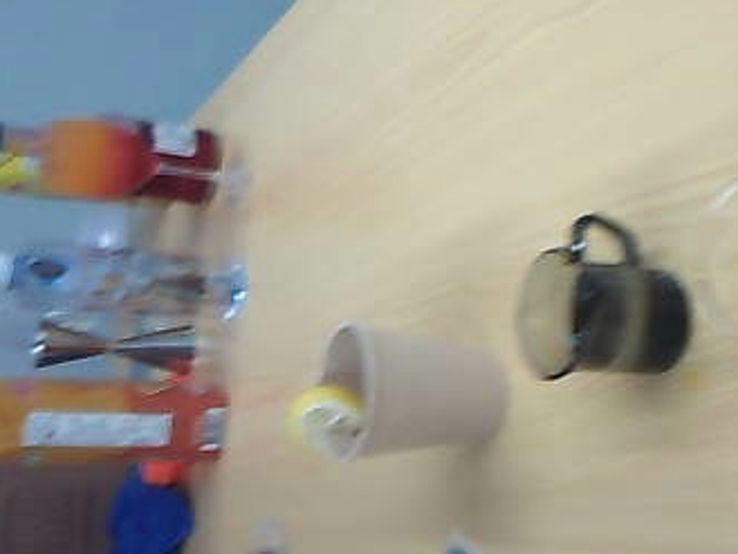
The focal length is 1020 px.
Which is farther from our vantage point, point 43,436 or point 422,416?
point 43,436

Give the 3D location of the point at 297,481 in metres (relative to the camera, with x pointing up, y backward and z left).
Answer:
(-0.168, -0.880, 0.058)

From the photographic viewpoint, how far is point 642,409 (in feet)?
1.606

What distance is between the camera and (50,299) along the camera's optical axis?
104.7 centimetres

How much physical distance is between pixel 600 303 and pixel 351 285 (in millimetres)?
398

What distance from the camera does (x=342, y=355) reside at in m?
0.605

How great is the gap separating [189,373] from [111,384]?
6.95 inches

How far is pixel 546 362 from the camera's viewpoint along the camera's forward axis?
0.473 m

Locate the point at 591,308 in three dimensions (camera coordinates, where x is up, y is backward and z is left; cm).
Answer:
(-1.5, -47.8, -10.5)

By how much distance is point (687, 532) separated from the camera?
0.457 meters

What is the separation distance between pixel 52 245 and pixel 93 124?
127mm

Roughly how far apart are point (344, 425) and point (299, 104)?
45.3 cm

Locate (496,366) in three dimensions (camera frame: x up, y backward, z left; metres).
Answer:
(-0.053, -0.602, -0.075)

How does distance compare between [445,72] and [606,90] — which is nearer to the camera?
[606,90]

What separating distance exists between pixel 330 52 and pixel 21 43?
153.9 centimetres

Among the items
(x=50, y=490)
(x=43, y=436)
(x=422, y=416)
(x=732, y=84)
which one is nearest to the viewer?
(x=732, y=84)

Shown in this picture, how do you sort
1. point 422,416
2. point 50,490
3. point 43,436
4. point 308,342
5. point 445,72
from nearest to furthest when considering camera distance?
1. point 422,416
2. point 445,72
3. point 308,342
4. point 43,436
5. point 50,490

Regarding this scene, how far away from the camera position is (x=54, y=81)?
88.89 inches

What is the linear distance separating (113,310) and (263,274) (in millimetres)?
164

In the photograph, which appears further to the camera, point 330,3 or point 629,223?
point 330,3

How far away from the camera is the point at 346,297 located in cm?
82.6

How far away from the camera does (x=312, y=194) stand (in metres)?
0.918

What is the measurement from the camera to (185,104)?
2408mm
